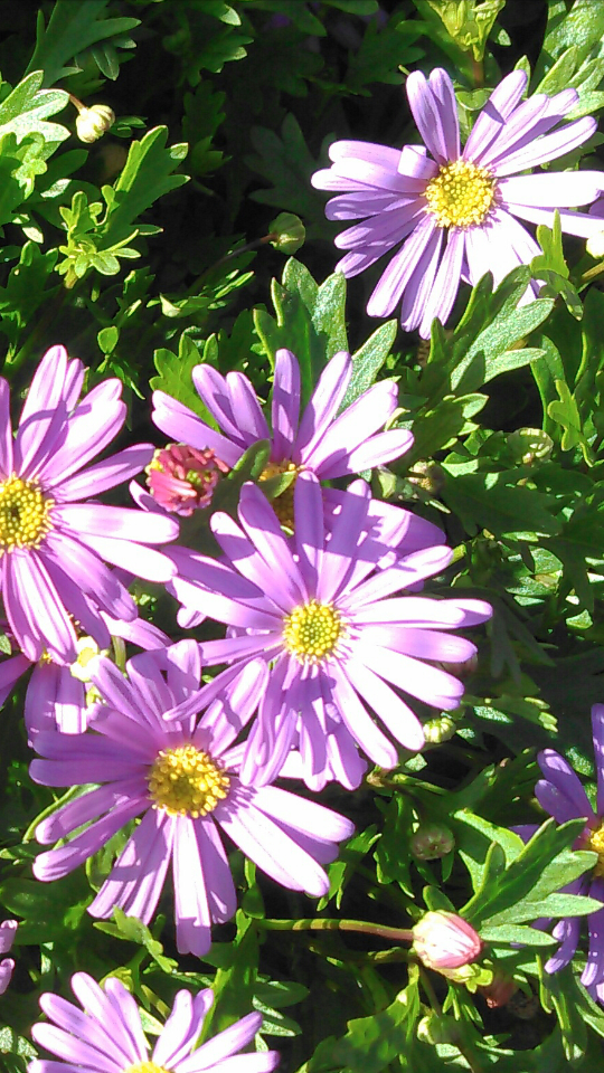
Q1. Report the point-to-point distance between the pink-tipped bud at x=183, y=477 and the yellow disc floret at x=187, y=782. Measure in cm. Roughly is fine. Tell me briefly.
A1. They're about 4 centimeters apart.

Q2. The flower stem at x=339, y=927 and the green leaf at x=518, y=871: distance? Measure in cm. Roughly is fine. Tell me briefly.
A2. 2 centimeters or so.

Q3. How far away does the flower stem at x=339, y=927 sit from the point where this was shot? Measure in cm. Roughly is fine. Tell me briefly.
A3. Approximately 18 centimeters.

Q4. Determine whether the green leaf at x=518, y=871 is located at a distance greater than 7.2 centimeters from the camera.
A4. yes

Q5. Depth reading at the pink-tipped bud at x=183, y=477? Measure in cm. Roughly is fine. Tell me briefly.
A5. The depth is 16 centimeters.

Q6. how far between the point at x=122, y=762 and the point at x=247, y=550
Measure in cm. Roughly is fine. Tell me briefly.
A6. Roughly 3 centimeters in a straight line.

